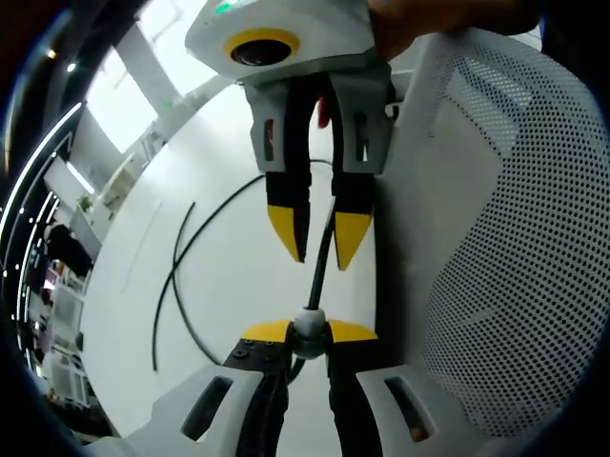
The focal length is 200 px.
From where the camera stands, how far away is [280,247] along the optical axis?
0.867ft

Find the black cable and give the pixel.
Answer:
(323, 258)

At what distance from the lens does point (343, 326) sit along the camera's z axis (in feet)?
0.316

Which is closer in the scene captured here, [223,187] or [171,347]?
[171,347]

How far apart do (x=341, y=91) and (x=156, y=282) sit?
429mm

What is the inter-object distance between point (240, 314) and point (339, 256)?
0.560 feet

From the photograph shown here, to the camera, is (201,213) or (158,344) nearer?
(158,344)

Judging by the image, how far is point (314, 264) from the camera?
0.236 m

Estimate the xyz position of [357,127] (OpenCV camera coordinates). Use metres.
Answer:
(0.025, -0.052, 0.090)

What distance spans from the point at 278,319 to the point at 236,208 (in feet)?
0.693

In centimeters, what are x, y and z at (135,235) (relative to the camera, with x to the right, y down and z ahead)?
(-53.3, 1.6, 45.7)

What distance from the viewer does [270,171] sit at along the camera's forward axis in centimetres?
11.9

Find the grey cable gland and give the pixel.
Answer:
[307, 319]

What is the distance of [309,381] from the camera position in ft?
0.534

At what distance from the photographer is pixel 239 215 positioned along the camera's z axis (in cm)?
32.6

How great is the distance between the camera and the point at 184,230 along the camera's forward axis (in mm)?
362

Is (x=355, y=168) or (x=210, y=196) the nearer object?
(x=355, y=168)

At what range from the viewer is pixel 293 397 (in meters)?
0.155

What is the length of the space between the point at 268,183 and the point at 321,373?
18.1 cm
